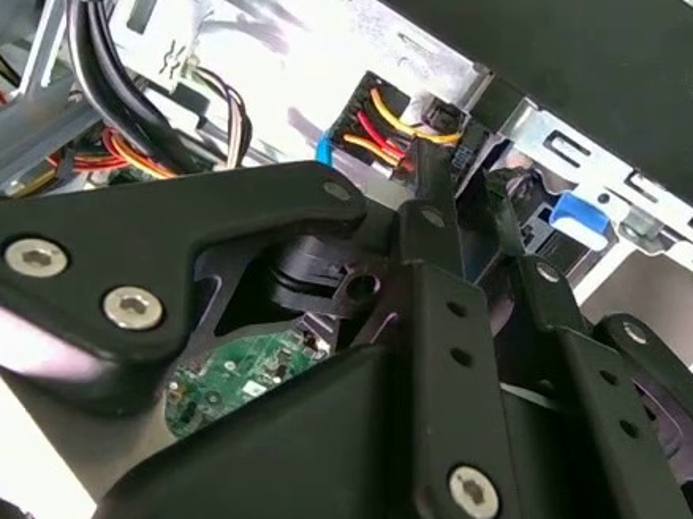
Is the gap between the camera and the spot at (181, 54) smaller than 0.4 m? Yep
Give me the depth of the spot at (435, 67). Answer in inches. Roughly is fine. Approximately 6 in
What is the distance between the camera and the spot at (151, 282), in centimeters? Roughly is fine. Approximately 8 cm
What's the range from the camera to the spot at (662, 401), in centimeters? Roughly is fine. Approximately 10 cm
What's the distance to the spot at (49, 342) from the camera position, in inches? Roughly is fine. Approximately 3 in
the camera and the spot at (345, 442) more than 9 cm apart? Nope
